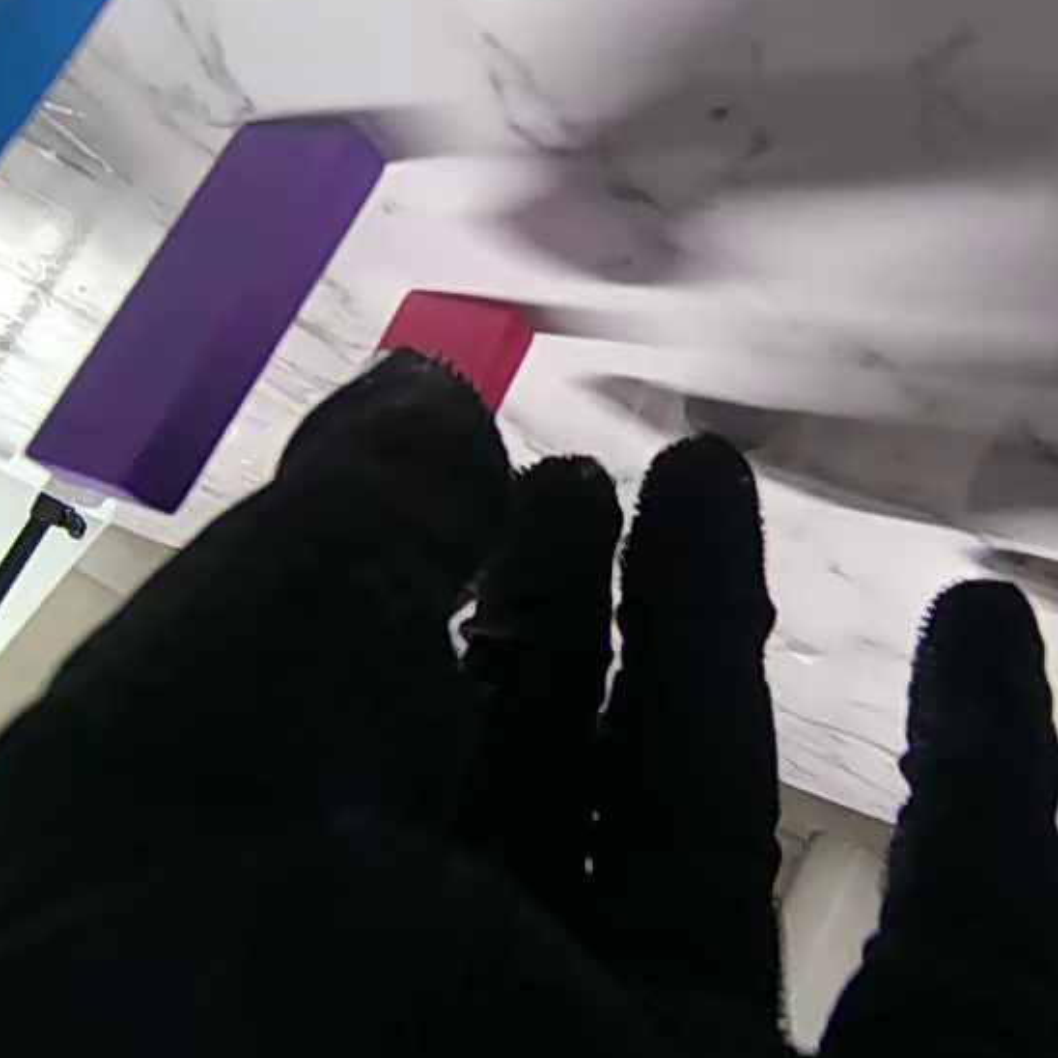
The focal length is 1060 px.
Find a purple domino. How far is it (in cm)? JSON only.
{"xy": [188, 344], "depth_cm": 10.2}
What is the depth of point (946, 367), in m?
0.104
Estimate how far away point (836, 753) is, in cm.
40.1
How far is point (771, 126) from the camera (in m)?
0.082
